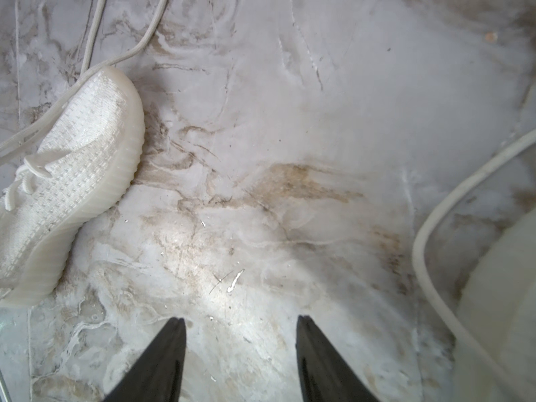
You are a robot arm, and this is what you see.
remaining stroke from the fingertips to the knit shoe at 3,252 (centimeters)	7.6
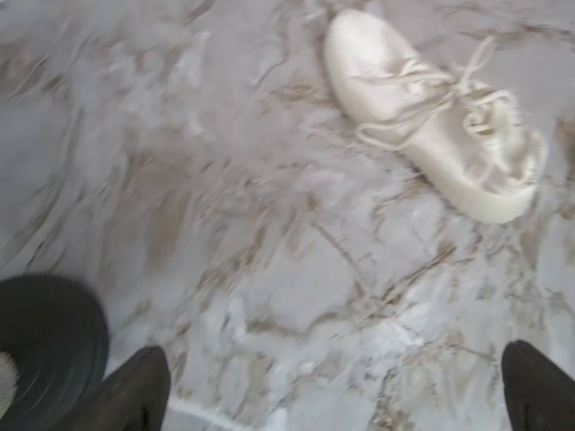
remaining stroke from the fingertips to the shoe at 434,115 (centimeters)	20.8
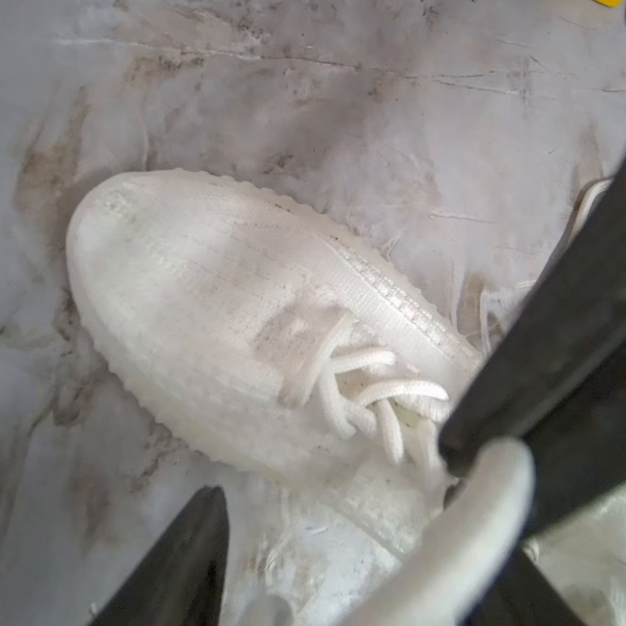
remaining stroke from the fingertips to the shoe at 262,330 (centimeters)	4.0
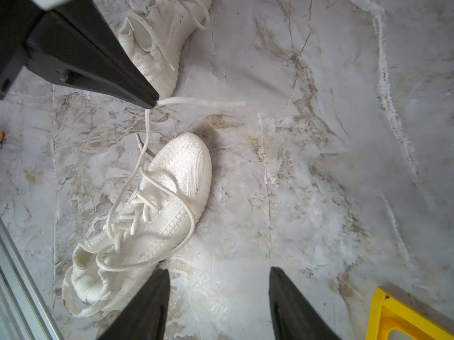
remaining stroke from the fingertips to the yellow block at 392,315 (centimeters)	3.7
